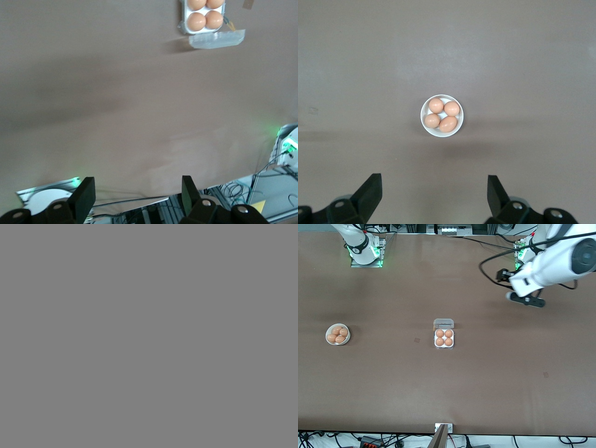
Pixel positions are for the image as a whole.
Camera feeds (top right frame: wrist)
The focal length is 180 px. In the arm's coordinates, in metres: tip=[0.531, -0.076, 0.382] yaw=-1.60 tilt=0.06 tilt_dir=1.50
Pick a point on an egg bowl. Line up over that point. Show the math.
Egg bowl: pixel (423, 115)
Going straight down, the gripper lands at: (451, 120)
Error right in the image: about -0.077 m
Error up in the image: about 0.015 m
Image right, in the arm's axes = (cos(yaw), sin(yaw)) = (cos(-1.60), sin(-1.60)) = (-0.029, -1.000)
Image up, in the arm's axes = (-sin(yaw), cos(yaw)) = (1.000, -0.029)
Move = error right * image right + error up * image up = -0.077 * (-0.029, -1.000) + 0.015 * (1.000, -0.029) = (0.017, 0.077) m
New position = tip + move = (0.531, -0.076) + (0.017, 0.077) = (0.548, 0.001) m
Length of the move = sqrt(0.017^2 + 0.077^2) = 0.079 m
Lined up before moving (within 0.02 m)? 0.079 >= 0.02, so no
